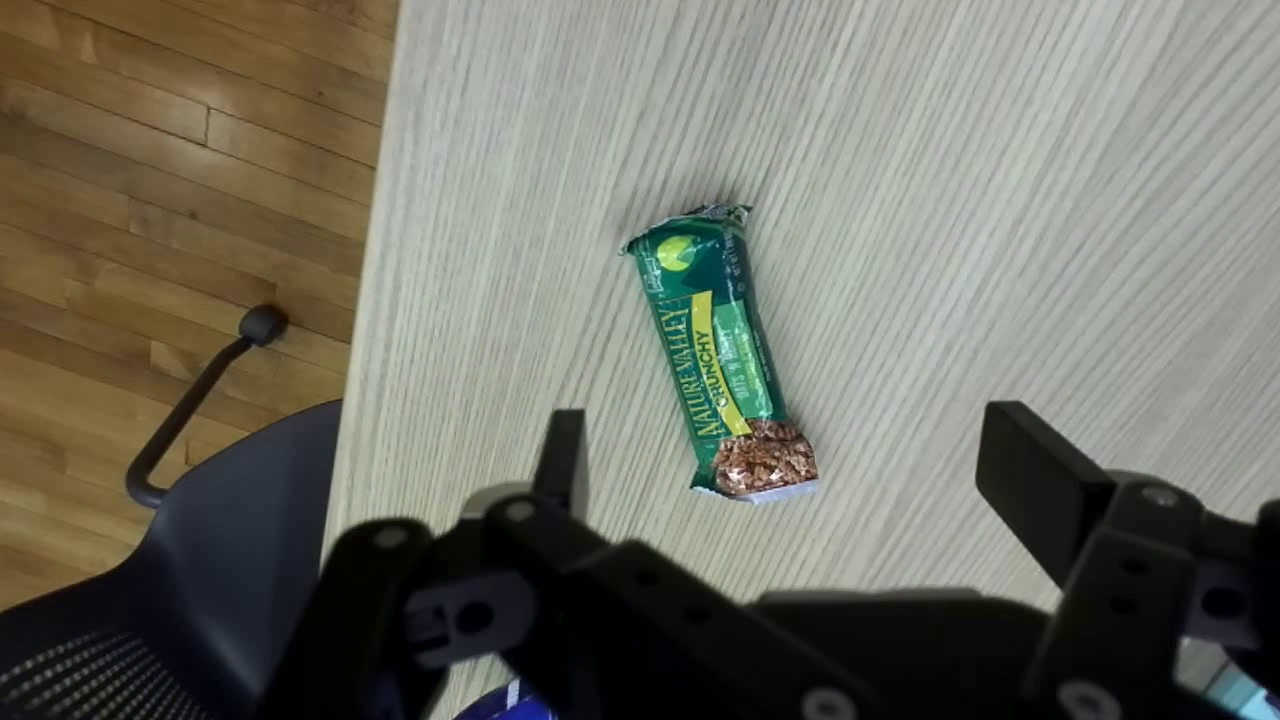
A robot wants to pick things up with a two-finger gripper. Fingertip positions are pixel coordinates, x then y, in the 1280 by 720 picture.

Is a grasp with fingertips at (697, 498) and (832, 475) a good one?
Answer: No

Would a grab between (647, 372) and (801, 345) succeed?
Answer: Yes

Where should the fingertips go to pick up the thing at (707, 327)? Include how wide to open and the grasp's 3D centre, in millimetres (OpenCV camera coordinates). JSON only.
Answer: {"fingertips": [[652, 376], [795, 340]], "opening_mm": 63, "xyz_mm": [32, 3, 313]}

